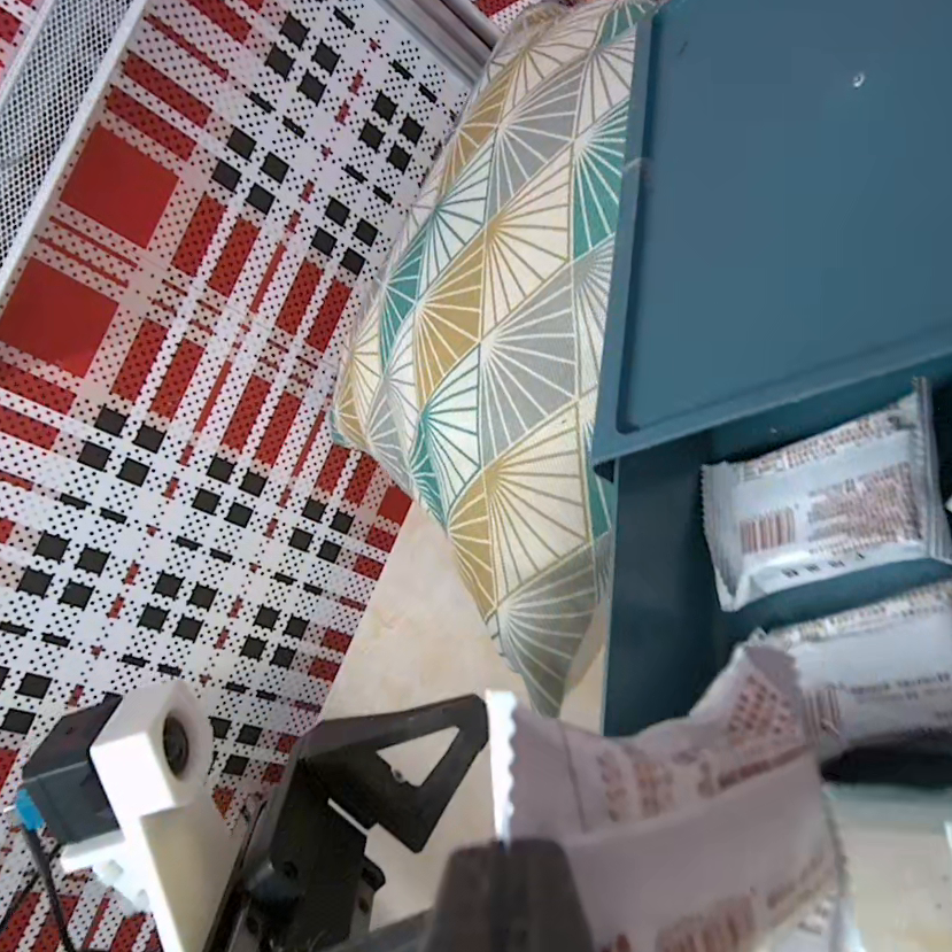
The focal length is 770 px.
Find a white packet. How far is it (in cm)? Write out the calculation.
Pixel: (815, 510)
Edges: (704, 521), (936, 469)
Size in pixels = √((936 − 704)² + (521 − 469)²) = 238 px
Physical size ≈ 7.7 cm
Distance from the camera = focal length × physical size / size in pixels = 770 × 7.7 / 238 = 24.9 cm
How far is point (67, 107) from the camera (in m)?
0.57
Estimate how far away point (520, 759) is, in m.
0.10
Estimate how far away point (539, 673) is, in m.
0.44
